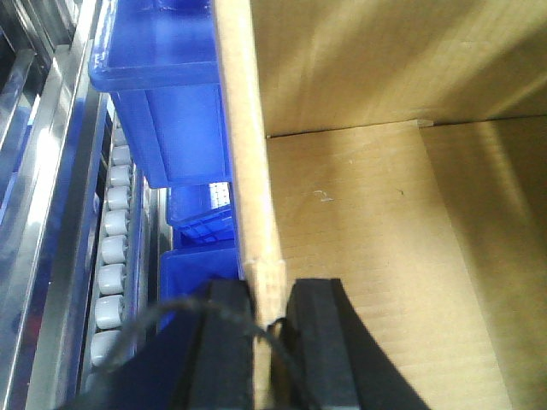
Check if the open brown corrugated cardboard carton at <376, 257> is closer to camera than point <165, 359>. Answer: No
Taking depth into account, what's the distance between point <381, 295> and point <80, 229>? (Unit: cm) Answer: approx 34.2 cm
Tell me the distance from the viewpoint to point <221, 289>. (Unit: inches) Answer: Roughly 4.1 in from the viewpoint.
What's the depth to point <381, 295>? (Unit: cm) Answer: That's 28.4 cm.
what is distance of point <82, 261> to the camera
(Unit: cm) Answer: Estimated at 46.2 cm.
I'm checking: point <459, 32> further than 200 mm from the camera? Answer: Yes
